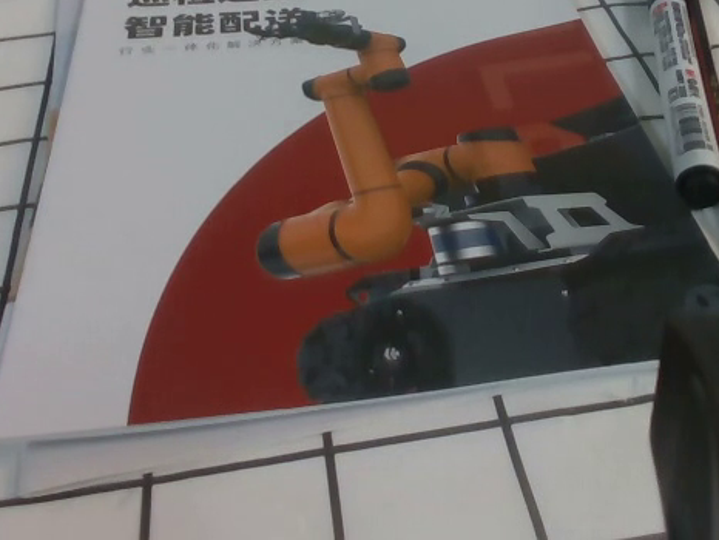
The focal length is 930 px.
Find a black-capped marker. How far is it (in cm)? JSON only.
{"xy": [696, 162], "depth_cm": 31.6}
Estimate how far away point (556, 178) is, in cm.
32.8
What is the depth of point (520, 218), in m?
0.31
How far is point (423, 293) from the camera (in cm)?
29.2
